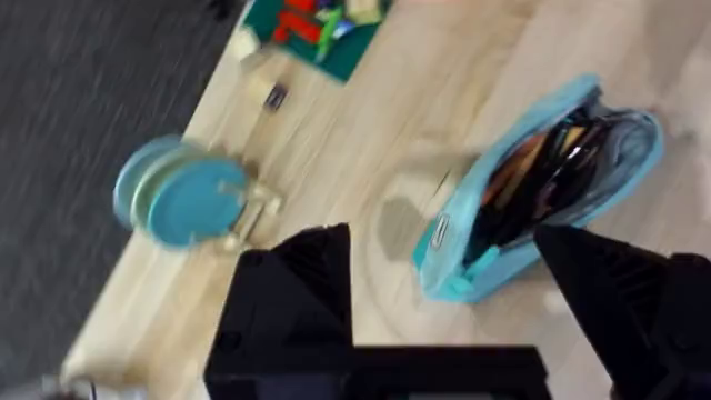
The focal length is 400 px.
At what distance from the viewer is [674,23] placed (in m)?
0.360

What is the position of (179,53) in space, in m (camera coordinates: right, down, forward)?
(-0.680, -0.591, 1.591)

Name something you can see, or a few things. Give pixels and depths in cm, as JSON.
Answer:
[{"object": "stand", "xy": [232, 241], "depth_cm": 46.8}]

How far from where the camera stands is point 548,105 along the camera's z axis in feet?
1.106

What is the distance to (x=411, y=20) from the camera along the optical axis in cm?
43.2

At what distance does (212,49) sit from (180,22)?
0.635 feet

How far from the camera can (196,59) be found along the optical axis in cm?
156.8

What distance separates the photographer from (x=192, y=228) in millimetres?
428

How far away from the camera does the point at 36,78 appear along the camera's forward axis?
1812mm

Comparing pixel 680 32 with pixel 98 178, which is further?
pixel 98 178

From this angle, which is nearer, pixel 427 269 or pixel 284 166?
pixel 427 269

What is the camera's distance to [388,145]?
0.434 metres

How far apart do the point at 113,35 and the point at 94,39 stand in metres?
0.104

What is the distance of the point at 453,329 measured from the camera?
1.329 feet

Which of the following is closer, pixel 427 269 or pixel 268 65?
pixel 427 269

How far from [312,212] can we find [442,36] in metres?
0.234

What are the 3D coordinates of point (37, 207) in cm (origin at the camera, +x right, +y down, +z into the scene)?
(-137.9, 1.3, 177.0)

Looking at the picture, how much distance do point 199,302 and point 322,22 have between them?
1.178ft
